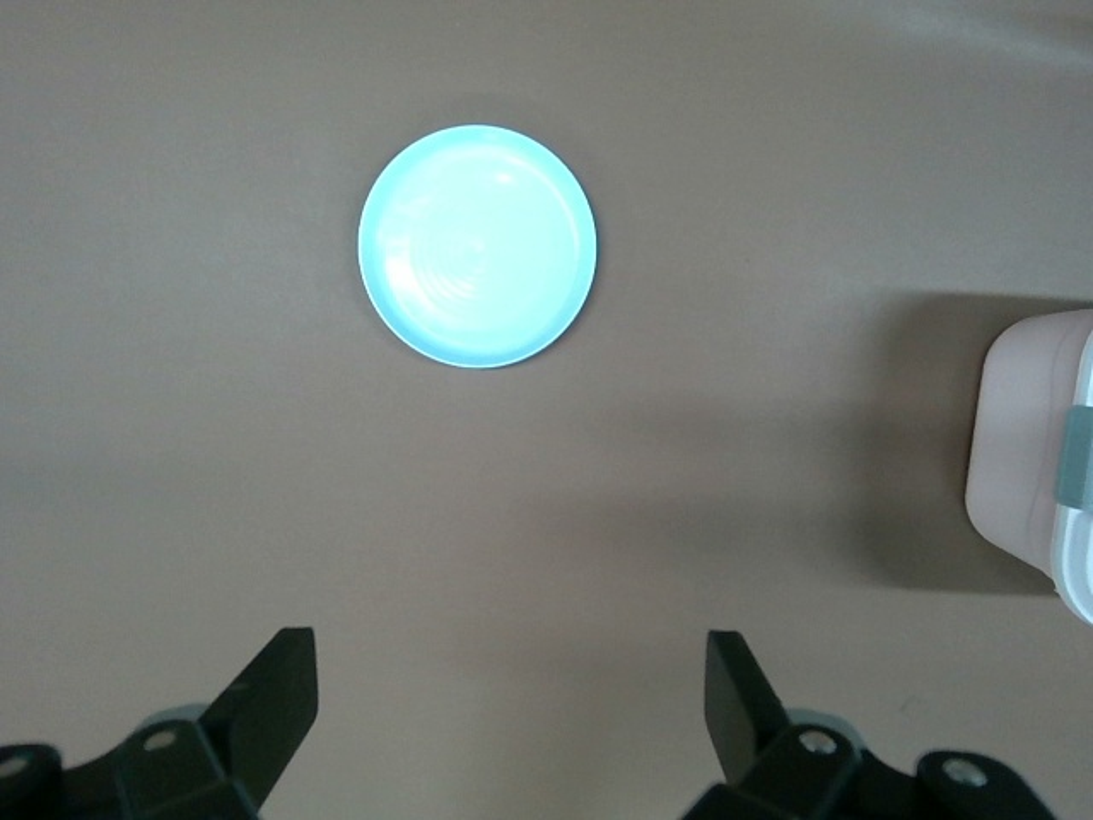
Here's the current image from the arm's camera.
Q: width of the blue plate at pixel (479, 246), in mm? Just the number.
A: 186
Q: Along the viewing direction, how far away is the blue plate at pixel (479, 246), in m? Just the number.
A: 0.529
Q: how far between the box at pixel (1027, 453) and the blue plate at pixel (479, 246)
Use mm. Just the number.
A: 439
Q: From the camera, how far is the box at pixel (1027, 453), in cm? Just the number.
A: 47.8
